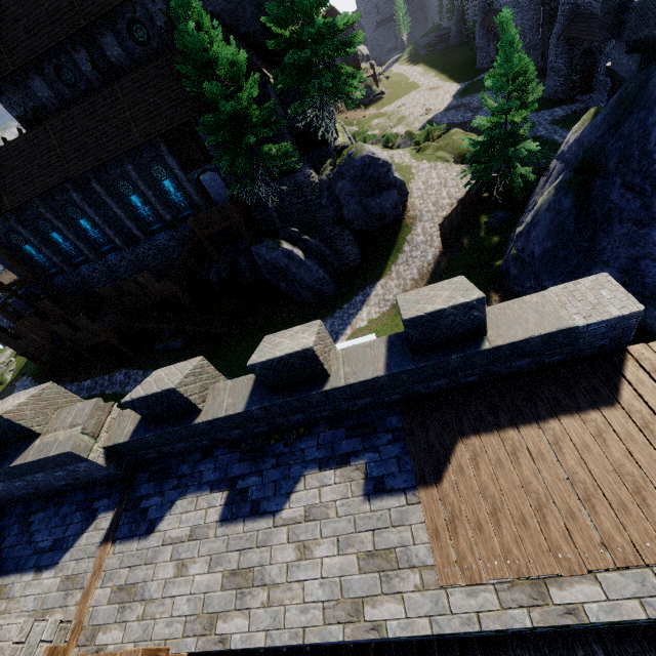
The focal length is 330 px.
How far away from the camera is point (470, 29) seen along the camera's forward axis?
56.5m

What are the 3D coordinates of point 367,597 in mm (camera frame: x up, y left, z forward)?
(-4015, -589, 4895)

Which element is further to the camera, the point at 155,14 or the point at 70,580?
the point at 155,14

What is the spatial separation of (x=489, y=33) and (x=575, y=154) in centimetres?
4301

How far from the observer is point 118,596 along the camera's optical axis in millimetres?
6266

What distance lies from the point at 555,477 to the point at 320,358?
4.15 meters

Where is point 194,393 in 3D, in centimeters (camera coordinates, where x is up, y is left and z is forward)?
(-141, 289, 709)

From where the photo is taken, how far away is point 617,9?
1488cm

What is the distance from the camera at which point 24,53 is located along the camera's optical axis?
20.7m

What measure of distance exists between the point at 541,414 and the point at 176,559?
7.25 metres

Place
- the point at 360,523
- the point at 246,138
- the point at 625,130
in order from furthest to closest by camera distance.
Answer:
1. the point at 246,138
2. the point at 625,130
3. the point at 360,523

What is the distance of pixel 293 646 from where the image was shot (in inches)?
216

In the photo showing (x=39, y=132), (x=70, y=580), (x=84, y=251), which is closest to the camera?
(x=70, y=580)

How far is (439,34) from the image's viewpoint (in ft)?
206

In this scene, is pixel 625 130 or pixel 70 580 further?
pixel 625 130

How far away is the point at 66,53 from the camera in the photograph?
2100 cm

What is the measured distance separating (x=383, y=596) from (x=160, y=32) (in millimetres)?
29581

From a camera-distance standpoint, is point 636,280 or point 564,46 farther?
point 564,46

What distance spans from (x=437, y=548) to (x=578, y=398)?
3.45m

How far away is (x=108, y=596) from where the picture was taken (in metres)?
6.34

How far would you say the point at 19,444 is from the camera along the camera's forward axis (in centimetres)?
777

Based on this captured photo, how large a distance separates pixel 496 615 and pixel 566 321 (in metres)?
4.43

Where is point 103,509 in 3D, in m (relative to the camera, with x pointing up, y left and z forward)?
(-4.29, 5.31, 7.74)
